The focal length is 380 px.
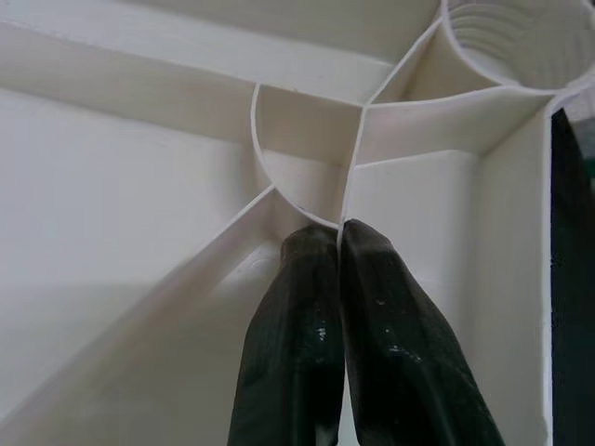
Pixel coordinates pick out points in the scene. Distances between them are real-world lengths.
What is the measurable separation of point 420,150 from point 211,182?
6.9 centimetres

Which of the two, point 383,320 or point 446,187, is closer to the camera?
point 383,320

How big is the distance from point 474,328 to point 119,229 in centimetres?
10.9

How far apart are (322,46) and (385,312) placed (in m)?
0.113

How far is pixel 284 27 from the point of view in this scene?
0.140m

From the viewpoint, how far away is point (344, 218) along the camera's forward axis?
0.108m

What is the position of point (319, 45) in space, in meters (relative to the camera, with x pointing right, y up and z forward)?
(0.007, 0.066, 0.142)

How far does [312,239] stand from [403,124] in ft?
0.168

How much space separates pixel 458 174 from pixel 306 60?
69 mm

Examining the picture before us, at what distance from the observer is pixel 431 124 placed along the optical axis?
112mm

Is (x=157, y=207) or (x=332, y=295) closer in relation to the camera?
(x=332, y=295)

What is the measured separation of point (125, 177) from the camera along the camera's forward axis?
0.408ft

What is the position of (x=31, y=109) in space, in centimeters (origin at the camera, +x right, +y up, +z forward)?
(-9.5, 4.0, 13.2)

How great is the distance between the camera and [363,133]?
11.3cm

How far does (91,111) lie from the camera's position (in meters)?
0.133

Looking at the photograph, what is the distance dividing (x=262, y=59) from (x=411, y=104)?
0.204ft

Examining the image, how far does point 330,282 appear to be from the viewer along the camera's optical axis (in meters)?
0.069

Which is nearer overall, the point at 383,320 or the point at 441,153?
the point at 383,320

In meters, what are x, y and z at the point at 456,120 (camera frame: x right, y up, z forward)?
(0.046, 0.030, 0.111)

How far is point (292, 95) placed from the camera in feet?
0.358

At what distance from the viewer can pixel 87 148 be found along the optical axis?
128mm
